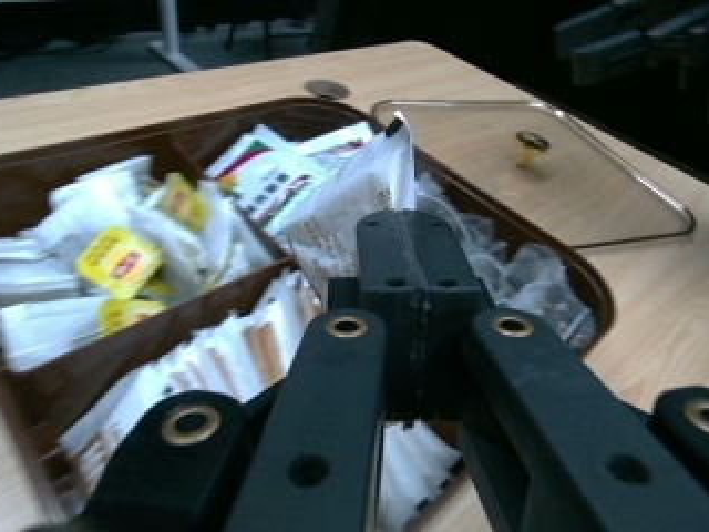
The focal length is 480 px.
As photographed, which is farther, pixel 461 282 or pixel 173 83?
pixel 173 83

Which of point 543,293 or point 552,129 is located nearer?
point 543,293

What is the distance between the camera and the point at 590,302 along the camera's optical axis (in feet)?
0.81

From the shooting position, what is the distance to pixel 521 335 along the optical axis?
0.07 m

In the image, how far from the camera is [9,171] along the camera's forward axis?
246 mm

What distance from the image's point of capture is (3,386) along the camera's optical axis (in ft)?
0.53

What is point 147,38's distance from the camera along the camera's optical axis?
225.0 cm

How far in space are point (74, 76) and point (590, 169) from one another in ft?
6.51

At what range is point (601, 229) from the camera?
15.93 inches

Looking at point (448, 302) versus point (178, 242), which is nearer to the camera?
point (448, 302)

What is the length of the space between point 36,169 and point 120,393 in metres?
0.14

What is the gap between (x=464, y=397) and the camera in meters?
0.09

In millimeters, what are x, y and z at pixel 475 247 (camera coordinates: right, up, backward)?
(71, 11, -280)

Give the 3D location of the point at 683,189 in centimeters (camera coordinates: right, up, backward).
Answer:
(34.2, 7.9, -48.8)

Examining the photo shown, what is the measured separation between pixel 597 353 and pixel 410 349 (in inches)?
10.19

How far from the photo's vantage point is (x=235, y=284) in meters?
0.22

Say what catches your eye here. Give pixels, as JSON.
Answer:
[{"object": "white sachet", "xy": [355, 200]}]

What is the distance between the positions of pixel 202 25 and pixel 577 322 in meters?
2.60
